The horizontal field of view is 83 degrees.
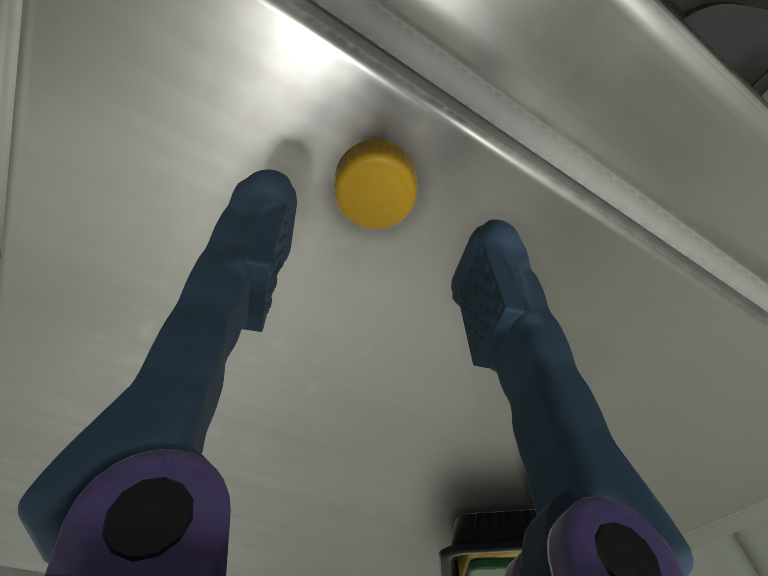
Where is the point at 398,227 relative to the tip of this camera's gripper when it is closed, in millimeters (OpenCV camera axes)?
(7, -11, 48)

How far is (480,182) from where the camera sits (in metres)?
0.171

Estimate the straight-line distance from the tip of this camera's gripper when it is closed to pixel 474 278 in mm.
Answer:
31

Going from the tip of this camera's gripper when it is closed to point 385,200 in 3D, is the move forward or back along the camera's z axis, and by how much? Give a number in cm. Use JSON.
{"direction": "forward", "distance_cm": 2.6}

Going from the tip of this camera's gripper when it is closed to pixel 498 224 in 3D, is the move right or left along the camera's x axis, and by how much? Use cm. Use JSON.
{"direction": "right", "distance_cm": 3.5}

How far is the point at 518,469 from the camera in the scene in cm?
30.6

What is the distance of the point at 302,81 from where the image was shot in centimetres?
14.7

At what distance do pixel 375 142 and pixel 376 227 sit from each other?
1.22 inches

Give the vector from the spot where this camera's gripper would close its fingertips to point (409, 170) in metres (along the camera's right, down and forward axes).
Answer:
(0.010, -0.027, 0.020)

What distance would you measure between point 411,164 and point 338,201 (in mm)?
31

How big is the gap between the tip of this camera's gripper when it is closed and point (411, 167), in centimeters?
4.0

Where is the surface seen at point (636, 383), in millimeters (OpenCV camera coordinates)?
(145, 55, 250)

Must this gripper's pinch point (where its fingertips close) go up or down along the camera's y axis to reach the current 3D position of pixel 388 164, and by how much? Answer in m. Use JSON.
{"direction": "up", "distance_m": 0.028}

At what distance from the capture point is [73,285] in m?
0.199

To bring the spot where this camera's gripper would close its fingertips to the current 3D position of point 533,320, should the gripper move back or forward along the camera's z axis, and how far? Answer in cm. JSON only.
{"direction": "back", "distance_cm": 3.0}

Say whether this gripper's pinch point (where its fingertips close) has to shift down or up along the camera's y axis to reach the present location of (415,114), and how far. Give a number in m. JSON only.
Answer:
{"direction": "up", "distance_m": 0.047}

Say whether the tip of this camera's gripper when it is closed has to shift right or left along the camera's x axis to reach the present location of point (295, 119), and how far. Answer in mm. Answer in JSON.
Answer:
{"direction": "left", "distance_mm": 30}

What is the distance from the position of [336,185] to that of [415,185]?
2.9 cm

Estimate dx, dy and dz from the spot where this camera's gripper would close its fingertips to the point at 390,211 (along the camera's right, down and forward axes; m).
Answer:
(0.004, -0.014, 0.029)

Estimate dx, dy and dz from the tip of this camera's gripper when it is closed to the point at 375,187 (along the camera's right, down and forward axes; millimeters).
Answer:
(-2, -22, 23)
